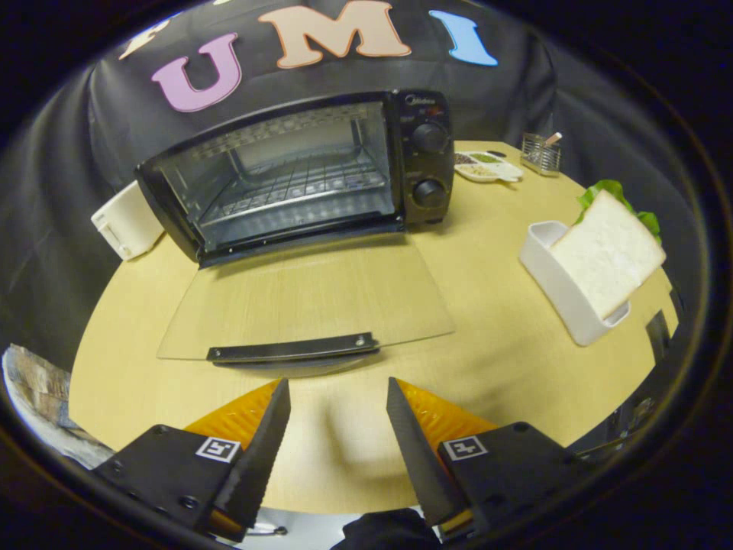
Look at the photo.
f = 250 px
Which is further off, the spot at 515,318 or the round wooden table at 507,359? the spot at 515,318
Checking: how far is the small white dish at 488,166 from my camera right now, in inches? around 17 inches
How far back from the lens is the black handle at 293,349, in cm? around 16 centimetres
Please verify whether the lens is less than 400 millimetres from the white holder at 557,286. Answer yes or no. yes
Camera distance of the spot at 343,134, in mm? around 381 millimetres
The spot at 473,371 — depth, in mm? around 166 millimetres
